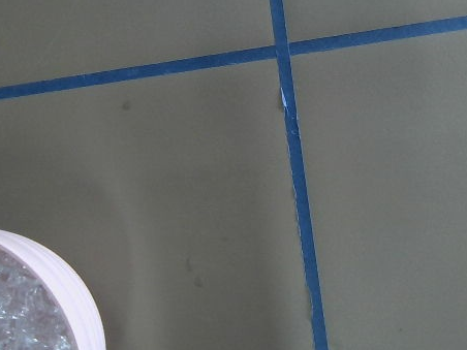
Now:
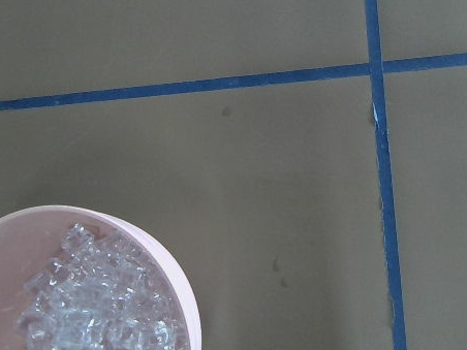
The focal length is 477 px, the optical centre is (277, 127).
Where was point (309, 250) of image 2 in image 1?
[222, 246]
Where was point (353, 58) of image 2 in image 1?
[258, 41]
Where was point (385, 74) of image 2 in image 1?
[292, 57]
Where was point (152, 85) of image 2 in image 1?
[44, 80]
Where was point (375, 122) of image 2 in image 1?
[284, 107]
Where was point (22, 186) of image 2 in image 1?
out of view
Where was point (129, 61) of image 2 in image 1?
[17, 55]
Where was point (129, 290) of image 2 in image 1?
[23, 308]
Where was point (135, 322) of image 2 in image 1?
[34, 341]
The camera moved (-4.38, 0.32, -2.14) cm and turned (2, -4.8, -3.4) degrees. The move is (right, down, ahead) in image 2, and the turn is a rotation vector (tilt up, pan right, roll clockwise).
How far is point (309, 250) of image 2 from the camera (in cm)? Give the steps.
In image 1: (222, 246)
Lens distortion: small
Corrected for the turn = (222, 246) rotated by (-2, 4.8, 3.4) degrees = (254, 261)
Parallax in x = 254 - 309 = -55 px
Pixels from centre = 254 - 277 = -23 px
Depth = (focal length * move right - pixels from centre * move ahead) / parallax = (477 * (-4.38) - (-23) * (-2.14)) / (-55) = (-2089.26 - 49.22) / (-55) = -2138.48 / (-55) = 38.9 cm
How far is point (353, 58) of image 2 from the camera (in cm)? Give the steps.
In image 1: (258, 41)
Lens distortion: small
Corrected for the turn = (258, 41) rotated by (-2, 4.8, 3.4) degrees = (303, 58)
Parallax in x = 303 - 353 = -50 px
Pixels from centre = 303 - 277 = 26 px
Depth = (focal length * move right - pixels from centre * move ahead) / parallax = (477 * (-4.38) - 26 * (-2.14)) / (-50) = (-2089.26 - (-55.64)) / (-50) = -2033.62 / (-50) = 40.7 cm
